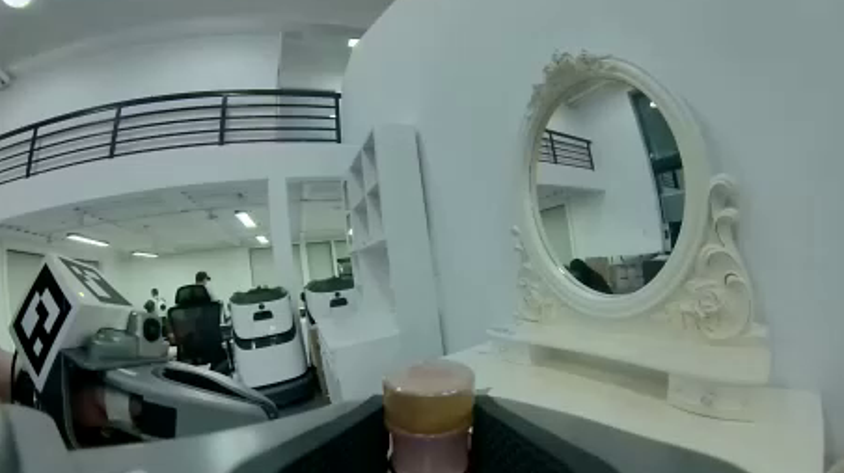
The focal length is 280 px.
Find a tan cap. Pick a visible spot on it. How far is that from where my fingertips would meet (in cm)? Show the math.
Where the fingertips would meet: pixel (422, 399), depth: about 10.7 cm
Tan cap: pixel (431, 397), depth: about 8.1 cm
Ahead = object depth - fingertip depth = 8.1 - 10.7 = -2.6 cm
Right of the fingertips: about 0.4 cm
Down from the fingertips: about -1.3 cm
Total distance = sqrt(ahead^2 + right^2 + down^2) = sqrt((-2.6)^2 + 0.4^2 + (-1.3)^2) = 2.9 cm
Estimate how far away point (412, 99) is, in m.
1.56
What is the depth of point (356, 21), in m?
3.33
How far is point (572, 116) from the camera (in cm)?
68.5
